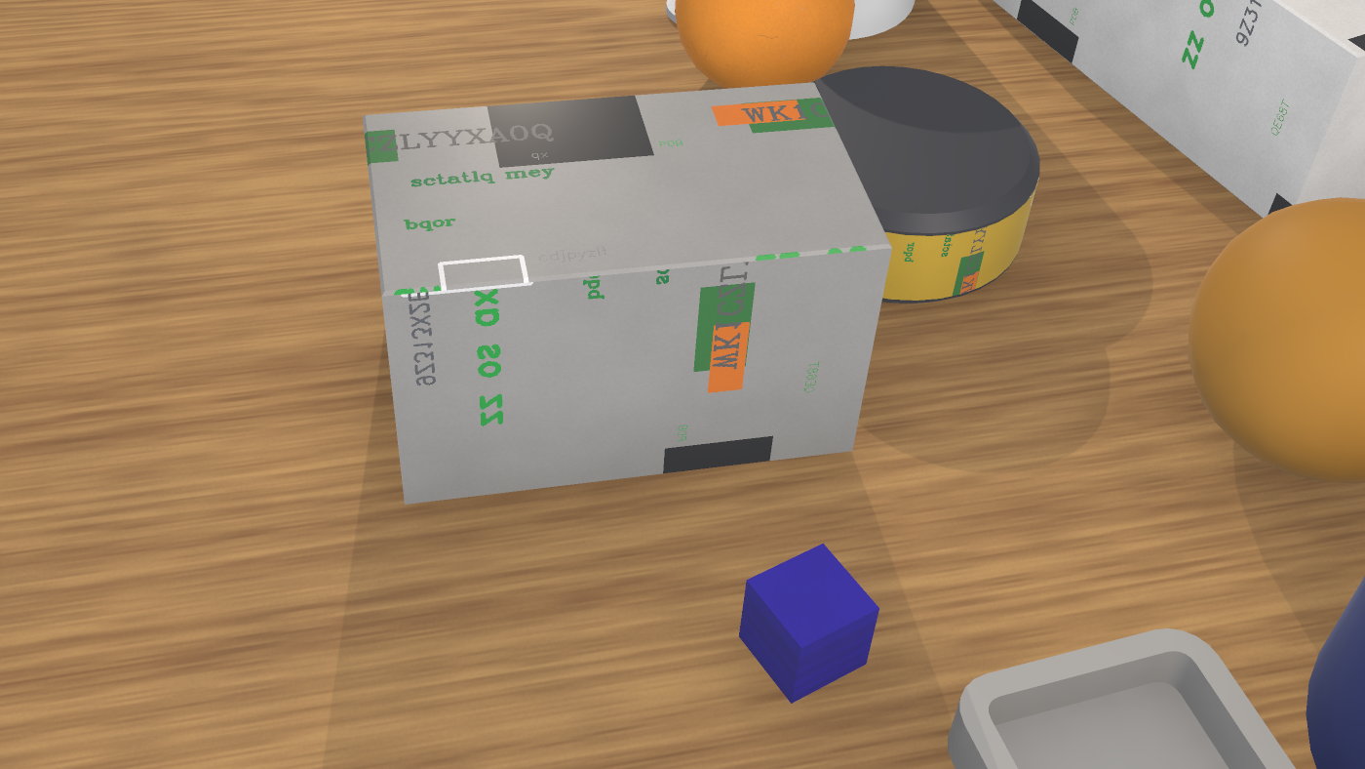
Input: Of the two, the block @ (807, 622) and the can @ (936, 176), which one is farther back?
Output: The can.
Input: Has the surface at (688, 38) got more than 410 millimeters of space between it and the camera?
Output: Yes.
Input: Is the box @ (621, 286) located more distant from the camera compared to the surface at (326, 221)?
Output: No.
Input: Depth check: is the surface at (557, 276) in front of the surface at (940, 397) from the camera's point of view?
Output: Yes.
Input: Along the viewing direction, how far away is the surface at (1004, 33)? Answer in millimeters. A rough figure will do.
Output: About 584 millimeters.
Input: Quick one: depth of the surface at (374, 324)? Answer in millimeters. A rough figure will do.
Output: About 451 millimeters.
Input: How far back from the lens is the surface at (647, 438)? Answer in millimeters. A rough figure will do.
Output: About 403 millimeters.
